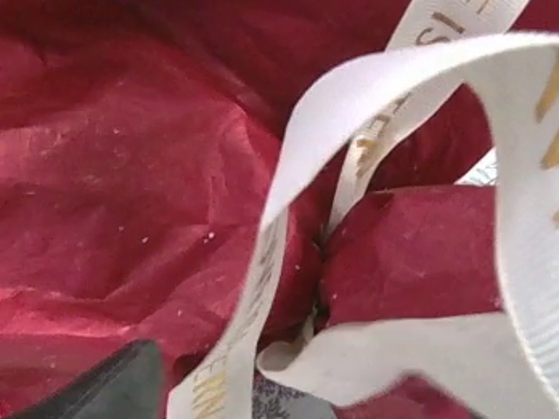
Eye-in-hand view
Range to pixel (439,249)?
6.0 inches

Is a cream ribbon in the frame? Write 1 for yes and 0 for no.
1

